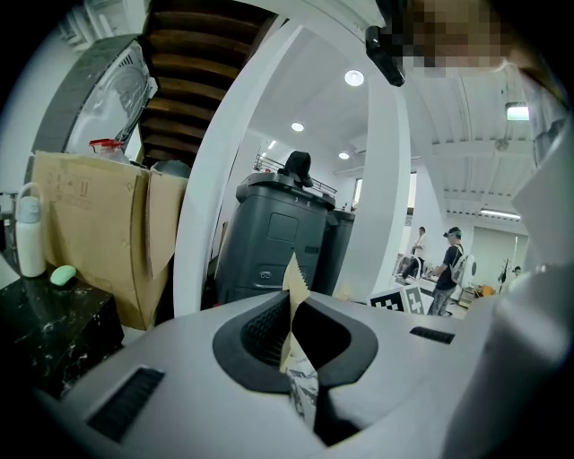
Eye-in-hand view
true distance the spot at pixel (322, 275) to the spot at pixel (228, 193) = 146.9 cm.
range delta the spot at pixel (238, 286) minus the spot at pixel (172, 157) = -93.4 cm.
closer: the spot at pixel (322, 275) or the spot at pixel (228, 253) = The spot at pixel (228, 253).
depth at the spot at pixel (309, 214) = 73.7 cm.
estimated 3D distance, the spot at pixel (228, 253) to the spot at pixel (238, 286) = 17.9 cm.
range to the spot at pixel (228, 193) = 163.6 cm.
